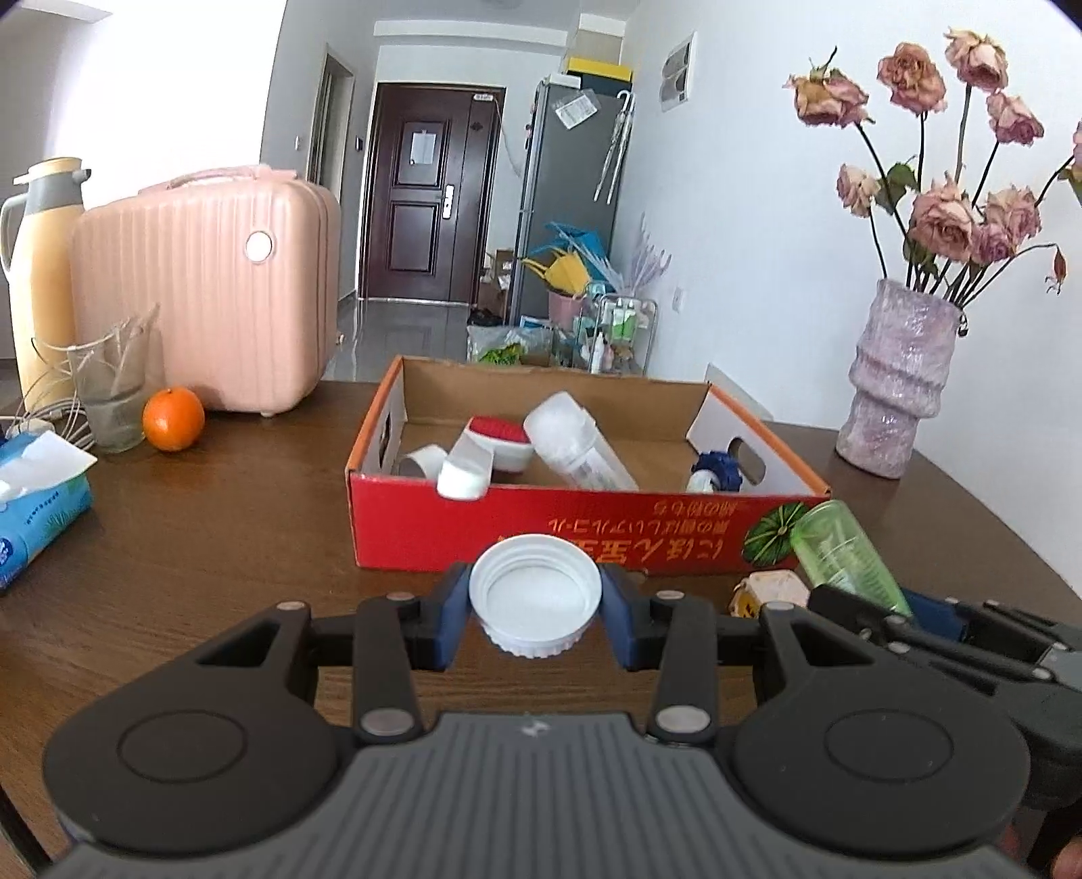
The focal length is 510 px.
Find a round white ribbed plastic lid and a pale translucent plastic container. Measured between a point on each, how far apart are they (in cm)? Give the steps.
Round white ribbed plastic lid: at (535, 587), depth ≈ 14.4 cm
Pale translucent plastic container: at (565, 437), depth ≈ 34.4 cm
Gap in the image plane ≈ 5.2 cm
Depth gap = 34.4 - 14.4 = 20.0 cm
Distance = sqrt(gap in the image plane^2 + depth gap^2) = sqrt(5.2^2 + 20.0^2) = 20.7 cm
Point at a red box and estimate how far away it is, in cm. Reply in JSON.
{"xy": [659, 529], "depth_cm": 30.8}
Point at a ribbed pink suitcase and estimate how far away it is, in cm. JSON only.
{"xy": [234, 251], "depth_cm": 37.0}
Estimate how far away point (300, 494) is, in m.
0.359
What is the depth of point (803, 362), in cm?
106.1
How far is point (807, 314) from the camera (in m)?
1.044
